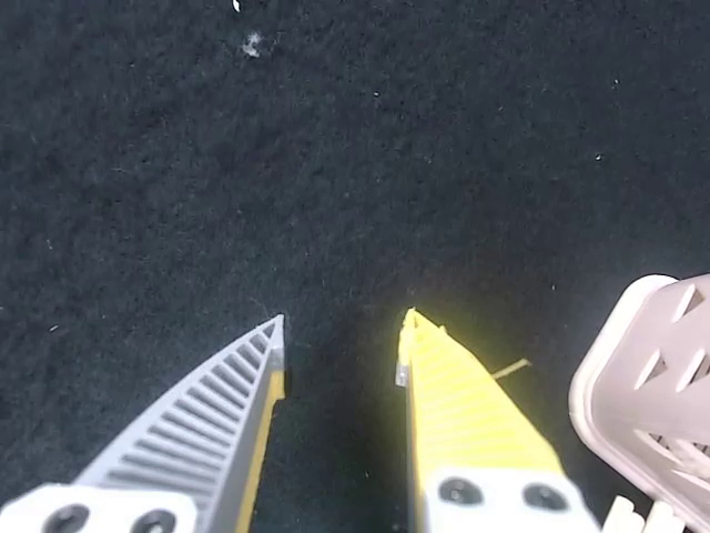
Behind the surface at (94, 343), at a greater camera distance, sits the surface at (463, 92), by 3.8cm.
The surface at (463, 92) and the surface at (152, 429) are 16.4cm apart.
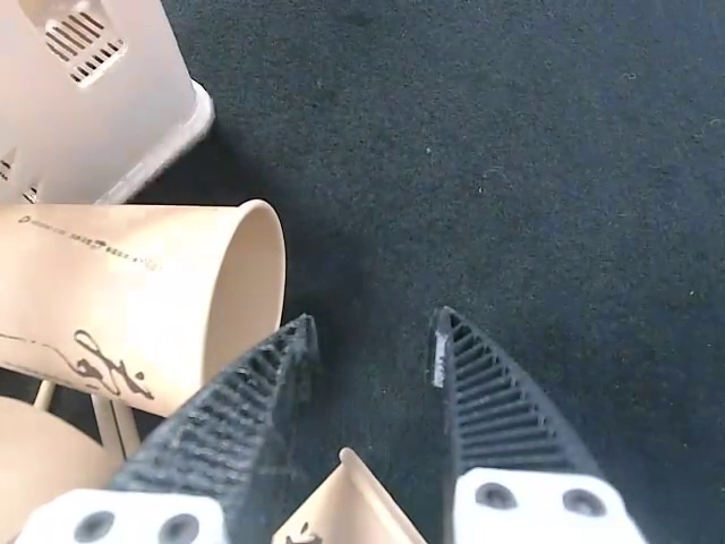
Behind the surface at (182, 296), at a greater camera distance, sits the surface at (421, 362), by 6.3cm.
The surface at (562, 453) and the surface at (660, 507) are 13.1cm apart.
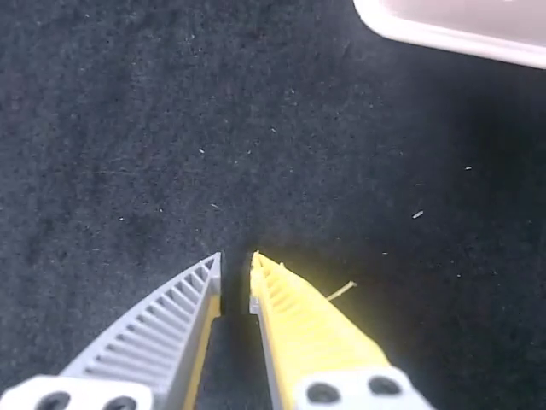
The surface at (184, 224) and the surface at (138, 123) are 4.0cm apart.
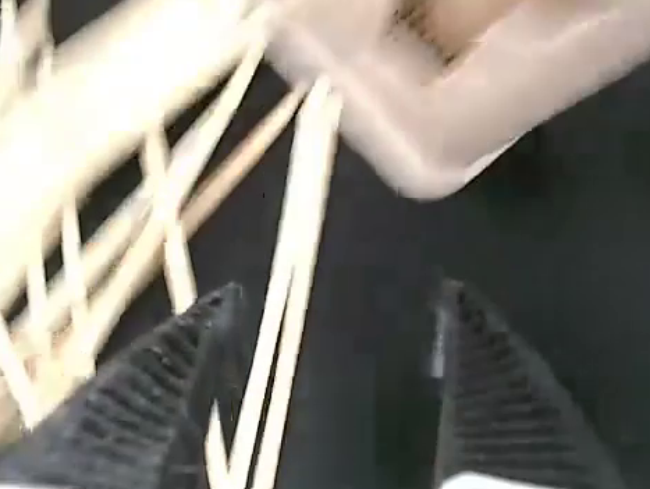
The surface at (237, 250) and the surface at (53, 284) are 6.2cm apart.
